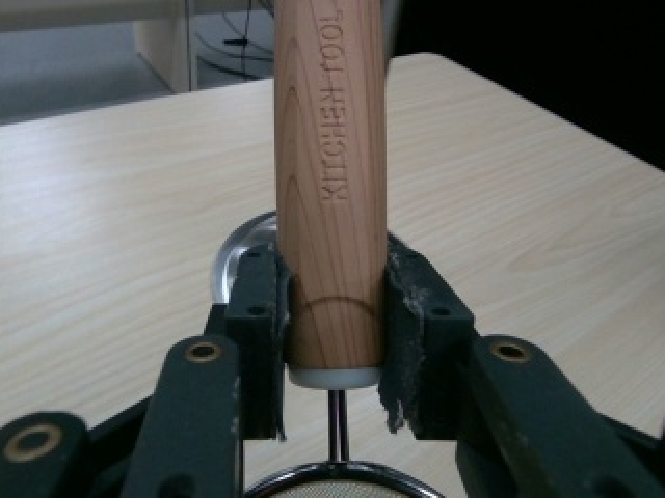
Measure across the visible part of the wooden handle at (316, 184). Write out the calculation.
True size: about 2.3 cm
Endpoints: (277, 184), (385, 184)
Size in pixels = 385 - 277 = 108 px
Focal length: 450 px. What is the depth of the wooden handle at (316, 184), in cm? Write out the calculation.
Distance from the camera = focal length * true size / size in pixels = 450 * 2.3 / 108 = 9.6 cm
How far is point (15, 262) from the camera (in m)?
0.289
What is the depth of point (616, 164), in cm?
46.9
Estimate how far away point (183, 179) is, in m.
0.368
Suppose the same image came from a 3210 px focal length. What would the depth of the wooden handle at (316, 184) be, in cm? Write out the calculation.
Distance from the camera = focal length * true size / size in pixels = 3210 * 2.3 / 108 = 68.4 cm
